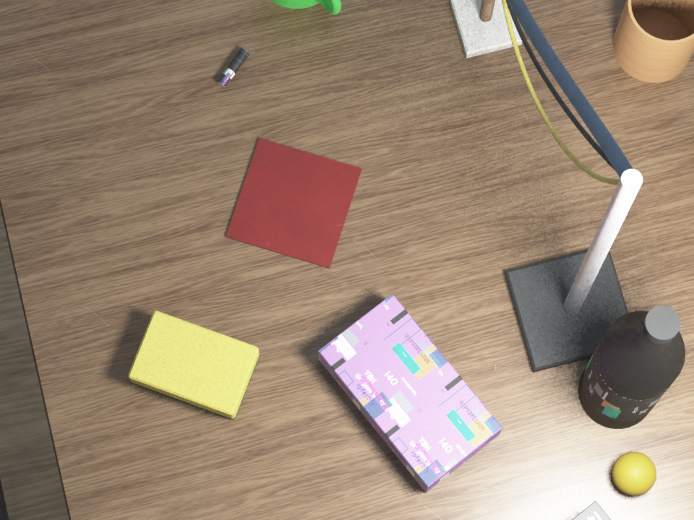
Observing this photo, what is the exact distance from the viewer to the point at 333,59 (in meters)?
2.121

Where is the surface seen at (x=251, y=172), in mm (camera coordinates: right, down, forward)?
(-97, -89, 2086)

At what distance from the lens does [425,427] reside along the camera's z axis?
198.2 centimetres

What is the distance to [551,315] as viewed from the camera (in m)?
2.037

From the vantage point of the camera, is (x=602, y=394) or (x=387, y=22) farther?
(x=387, y=22)

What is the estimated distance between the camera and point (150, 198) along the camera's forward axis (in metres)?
2.082

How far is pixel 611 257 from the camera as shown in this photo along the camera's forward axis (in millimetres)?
2054

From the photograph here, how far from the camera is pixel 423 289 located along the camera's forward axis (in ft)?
6.754

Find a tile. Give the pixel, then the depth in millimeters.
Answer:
(293, 203), 2078 millimeters

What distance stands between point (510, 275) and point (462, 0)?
0.297m

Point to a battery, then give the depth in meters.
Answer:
(233, 68), 2.107 meters

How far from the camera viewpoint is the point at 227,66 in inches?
83.42

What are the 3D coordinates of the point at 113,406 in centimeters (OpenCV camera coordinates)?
(-23.1, 14.5, 202.7)

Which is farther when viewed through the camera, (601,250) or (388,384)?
(388,384)

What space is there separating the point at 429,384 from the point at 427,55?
1.172ft

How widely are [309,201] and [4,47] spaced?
14.09 inches

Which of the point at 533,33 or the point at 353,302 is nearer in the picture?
the point at 533,33

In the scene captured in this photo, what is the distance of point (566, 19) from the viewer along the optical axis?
2134 millimetres

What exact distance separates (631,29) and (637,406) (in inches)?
15.13
